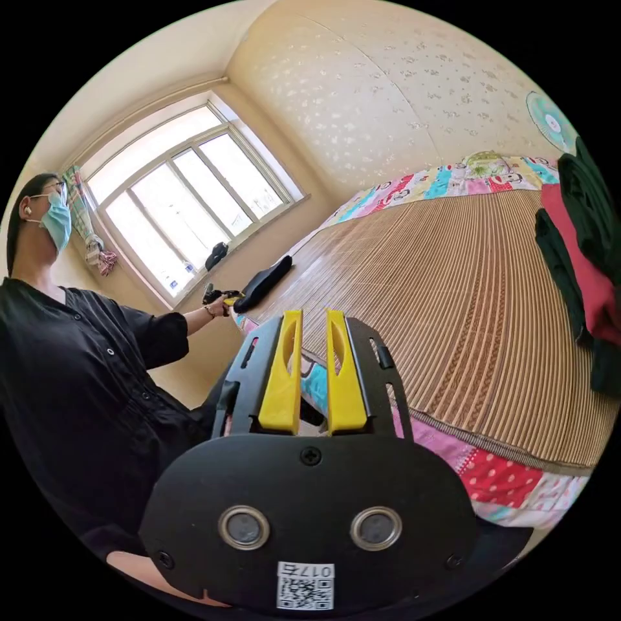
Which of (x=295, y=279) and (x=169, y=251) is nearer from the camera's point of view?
(x=295, y=279)

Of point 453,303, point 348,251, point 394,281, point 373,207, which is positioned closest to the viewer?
point 453,303

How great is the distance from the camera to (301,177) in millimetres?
1517

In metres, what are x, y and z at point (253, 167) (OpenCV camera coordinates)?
(-0.616, -1.580, 1.458)

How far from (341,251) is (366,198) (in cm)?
80.9

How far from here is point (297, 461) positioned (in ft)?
0.14

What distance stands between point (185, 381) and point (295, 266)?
55.25 inches

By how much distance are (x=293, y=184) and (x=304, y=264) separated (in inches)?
50.94

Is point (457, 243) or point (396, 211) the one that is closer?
point (457, 243)

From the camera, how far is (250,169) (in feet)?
4.76

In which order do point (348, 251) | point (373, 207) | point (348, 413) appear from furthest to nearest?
1. point (373, 207)
2. point (348, 251)
3. point (348, 413)

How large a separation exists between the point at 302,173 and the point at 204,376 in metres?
2.22

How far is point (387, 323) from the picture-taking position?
0.981ft

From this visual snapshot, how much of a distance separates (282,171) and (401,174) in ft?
3.70

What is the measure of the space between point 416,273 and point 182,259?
1.73 meters

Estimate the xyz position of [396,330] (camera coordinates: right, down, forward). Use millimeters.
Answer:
(138, 21, 276)

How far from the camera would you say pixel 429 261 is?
13.19 inches

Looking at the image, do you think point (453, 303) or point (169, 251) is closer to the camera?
point (453, 303)

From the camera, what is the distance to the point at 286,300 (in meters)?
0.64

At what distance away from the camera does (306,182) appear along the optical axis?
1548mm

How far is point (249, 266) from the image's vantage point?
1475mm

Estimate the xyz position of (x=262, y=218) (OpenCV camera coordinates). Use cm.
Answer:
(-49.1, -98.3, 160.3)

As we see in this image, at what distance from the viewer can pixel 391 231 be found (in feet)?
1.76
